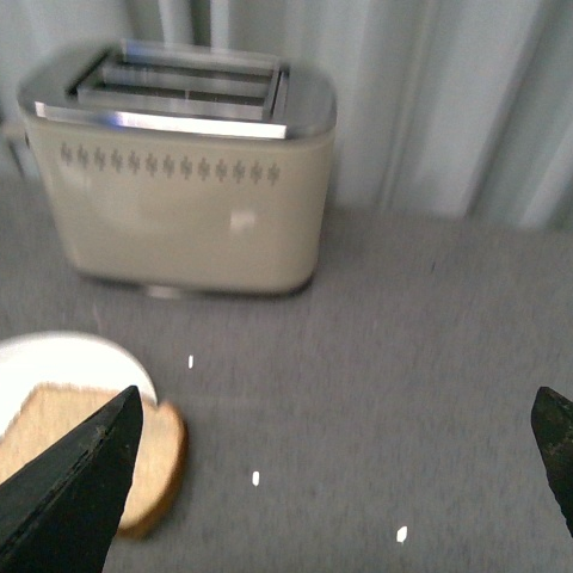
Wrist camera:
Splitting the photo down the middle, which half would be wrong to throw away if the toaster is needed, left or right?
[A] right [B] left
B

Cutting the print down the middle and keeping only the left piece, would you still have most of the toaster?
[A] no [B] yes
B

